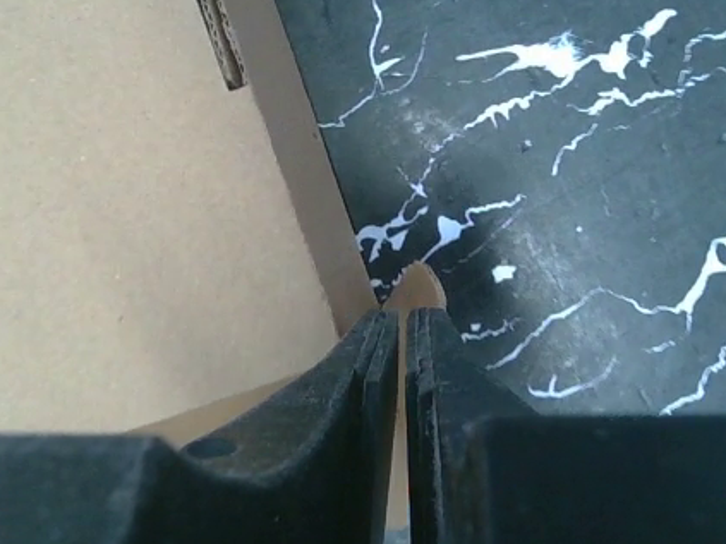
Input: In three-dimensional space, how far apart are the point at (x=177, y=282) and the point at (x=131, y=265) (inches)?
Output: About 0.6 in.
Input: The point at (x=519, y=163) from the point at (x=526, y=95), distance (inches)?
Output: Around 0.8 in.
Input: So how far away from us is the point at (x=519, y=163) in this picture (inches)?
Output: Estimated at 7.7 in.
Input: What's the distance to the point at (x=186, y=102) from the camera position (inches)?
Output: The depth is 8.0 in.
